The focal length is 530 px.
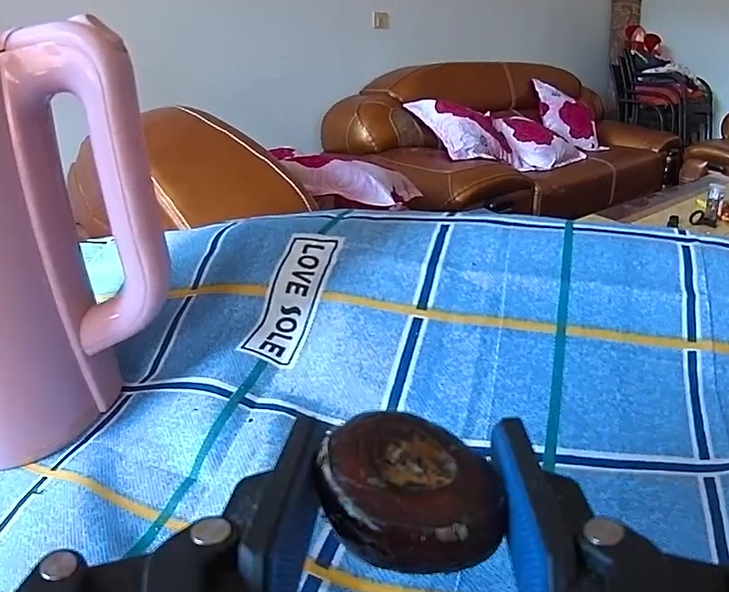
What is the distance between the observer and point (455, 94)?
250.3cm

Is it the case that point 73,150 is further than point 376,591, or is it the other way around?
point 73,150

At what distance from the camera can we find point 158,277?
0.24 meters

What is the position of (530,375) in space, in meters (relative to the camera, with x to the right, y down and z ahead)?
(0.084, 0.041, 0.256)

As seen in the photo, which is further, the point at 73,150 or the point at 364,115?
the point at 364,115

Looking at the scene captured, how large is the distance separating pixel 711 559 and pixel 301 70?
2.47m

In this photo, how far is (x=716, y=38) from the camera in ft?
9.83

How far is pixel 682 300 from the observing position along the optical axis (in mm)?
263

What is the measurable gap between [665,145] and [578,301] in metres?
3.19

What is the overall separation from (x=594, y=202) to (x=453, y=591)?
2.44m

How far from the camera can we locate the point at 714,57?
306.1 centimetres

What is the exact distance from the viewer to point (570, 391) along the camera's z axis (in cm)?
24.6

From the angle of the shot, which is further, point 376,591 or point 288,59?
point 288,59

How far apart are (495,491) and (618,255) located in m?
0.24

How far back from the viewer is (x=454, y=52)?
9.058 feet

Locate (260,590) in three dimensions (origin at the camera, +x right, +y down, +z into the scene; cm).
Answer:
(-1.6, 4.4, 6.9)

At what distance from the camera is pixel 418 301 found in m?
0.30
